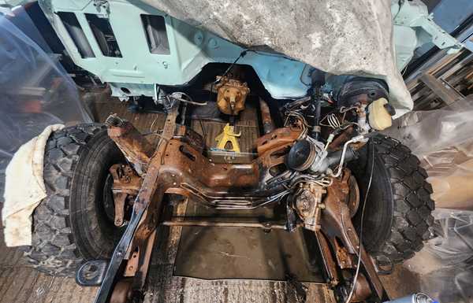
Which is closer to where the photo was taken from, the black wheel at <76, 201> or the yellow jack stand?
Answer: The black wheel
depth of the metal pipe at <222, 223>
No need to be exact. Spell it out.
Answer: Six feet
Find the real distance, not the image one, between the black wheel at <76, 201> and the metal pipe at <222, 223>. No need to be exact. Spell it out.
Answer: Three feet
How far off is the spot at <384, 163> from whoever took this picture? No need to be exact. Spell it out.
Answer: Five feet
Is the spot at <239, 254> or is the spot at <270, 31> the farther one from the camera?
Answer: The spot at <239, 254>
